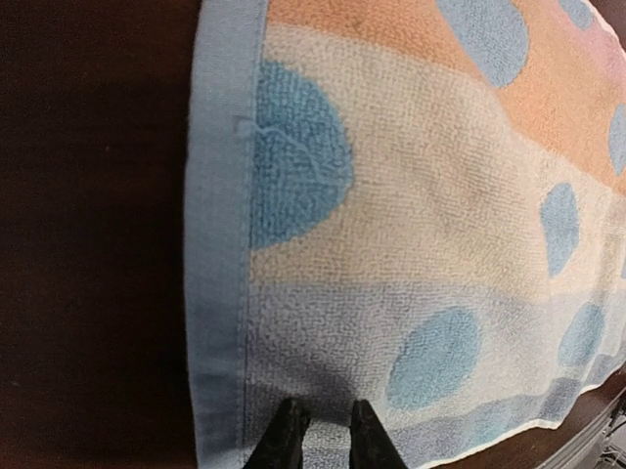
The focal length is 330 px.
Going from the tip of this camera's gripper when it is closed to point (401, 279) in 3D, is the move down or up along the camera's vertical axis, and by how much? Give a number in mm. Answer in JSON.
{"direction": "up", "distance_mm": 43}

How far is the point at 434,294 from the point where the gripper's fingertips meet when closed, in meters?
0.051

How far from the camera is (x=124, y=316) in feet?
0.232

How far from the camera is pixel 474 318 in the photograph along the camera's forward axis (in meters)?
0.111

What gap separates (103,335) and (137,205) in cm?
3.5

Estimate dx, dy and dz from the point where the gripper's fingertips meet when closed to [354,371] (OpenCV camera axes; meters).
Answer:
(0.009, -0.014, 0.001)

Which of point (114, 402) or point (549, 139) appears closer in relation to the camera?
point (114, 402)

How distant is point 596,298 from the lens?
6.49 inches

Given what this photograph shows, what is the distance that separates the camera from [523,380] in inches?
5.63

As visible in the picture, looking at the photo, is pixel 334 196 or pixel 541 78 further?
pixel 541 78

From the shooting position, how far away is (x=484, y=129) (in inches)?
3.64

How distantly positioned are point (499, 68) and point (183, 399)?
14.7 centimetres

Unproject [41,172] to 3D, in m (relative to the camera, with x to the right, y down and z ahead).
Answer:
(-0.064, -0.016, 0.055)

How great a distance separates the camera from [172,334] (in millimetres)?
76

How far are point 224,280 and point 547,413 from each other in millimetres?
236

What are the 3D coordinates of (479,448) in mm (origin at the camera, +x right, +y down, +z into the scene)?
(90, 117, 148)

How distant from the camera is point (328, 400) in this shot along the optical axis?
0.094 metres

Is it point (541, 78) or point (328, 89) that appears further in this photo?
point (541, 78)

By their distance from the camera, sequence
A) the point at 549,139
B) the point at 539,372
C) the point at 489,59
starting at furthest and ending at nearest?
the point at 539,372 → the point at 549,139 → the point at 489,59

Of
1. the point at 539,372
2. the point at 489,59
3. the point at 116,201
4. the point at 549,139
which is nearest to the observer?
the point at 116,201

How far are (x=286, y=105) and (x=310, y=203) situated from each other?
24mm

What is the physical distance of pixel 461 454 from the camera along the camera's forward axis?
141 millimetres

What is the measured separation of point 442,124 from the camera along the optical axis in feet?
0.283

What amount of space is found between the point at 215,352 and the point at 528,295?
12.5cm

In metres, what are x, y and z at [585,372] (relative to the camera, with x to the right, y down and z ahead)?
(0.199, 0.097, 0.180)

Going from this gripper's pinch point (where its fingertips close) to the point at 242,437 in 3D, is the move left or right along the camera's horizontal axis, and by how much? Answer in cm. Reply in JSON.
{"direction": "left", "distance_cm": 2.6}

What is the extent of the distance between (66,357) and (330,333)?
7.4 centimetres
